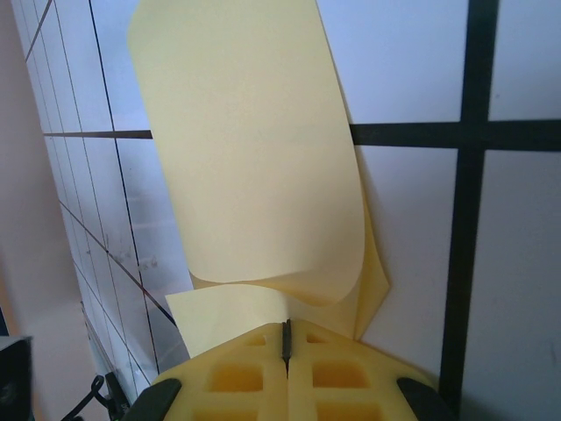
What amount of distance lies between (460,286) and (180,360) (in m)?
0.180

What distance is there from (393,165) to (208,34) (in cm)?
6.8

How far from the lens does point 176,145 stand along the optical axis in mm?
131

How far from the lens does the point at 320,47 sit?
6.9 centimetres

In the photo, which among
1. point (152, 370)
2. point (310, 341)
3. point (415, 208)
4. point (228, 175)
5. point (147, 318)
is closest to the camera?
point (415, 208)

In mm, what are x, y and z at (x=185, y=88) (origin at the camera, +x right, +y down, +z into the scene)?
(-32, -42, 116)

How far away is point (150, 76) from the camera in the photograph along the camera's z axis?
5.34 inches

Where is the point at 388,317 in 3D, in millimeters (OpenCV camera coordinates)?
(22, 21, 71)

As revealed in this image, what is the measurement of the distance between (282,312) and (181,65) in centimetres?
8.6

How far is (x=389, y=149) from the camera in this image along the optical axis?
0.062 m

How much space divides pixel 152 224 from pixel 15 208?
488mm

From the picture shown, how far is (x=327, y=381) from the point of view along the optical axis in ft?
0.237

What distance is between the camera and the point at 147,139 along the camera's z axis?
159mm

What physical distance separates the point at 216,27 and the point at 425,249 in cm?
7.8

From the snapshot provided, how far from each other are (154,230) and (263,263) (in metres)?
0.100

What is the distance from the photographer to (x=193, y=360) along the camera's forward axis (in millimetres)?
72

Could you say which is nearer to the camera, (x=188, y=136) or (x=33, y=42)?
(x=188, y=136)

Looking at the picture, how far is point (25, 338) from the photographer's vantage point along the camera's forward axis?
0.159 metres

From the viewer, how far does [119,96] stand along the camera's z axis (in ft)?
0.584

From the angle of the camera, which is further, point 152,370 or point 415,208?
point 152,370

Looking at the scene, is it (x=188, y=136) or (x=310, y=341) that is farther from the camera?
(x=188, y=136)

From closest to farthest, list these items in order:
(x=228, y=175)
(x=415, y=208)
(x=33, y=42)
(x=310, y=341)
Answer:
(x=415, y=208) < (x=310, y=341) < (x=228, y=175) < (x=33, y=42)

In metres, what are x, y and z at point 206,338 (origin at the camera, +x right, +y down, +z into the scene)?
(-0.029, 0.049, 0.135)
